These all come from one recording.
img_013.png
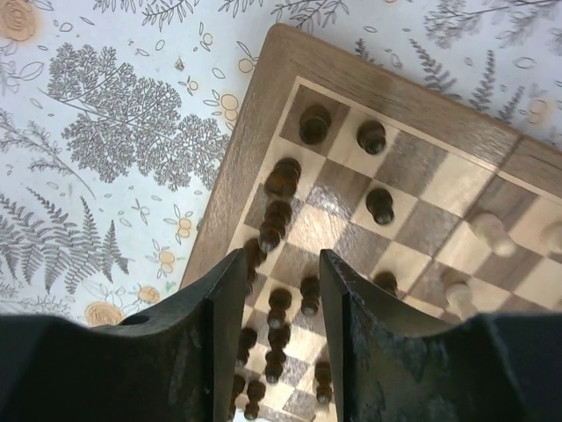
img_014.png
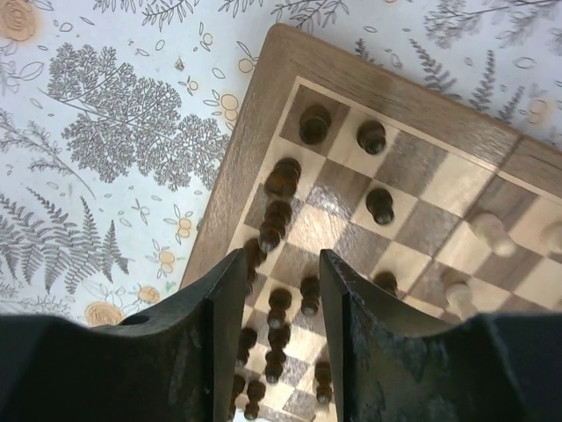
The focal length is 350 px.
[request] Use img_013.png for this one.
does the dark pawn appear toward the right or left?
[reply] right
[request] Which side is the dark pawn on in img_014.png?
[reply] right
